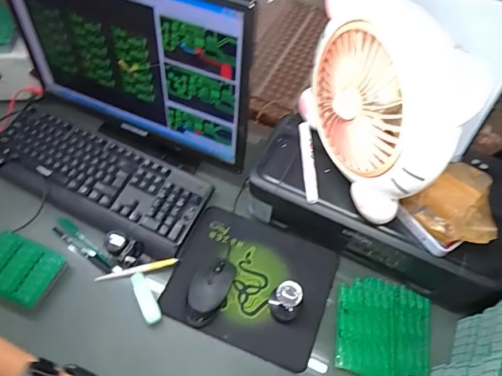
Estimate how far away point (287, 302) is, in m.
0.569
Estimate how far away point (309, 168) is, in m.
0.603
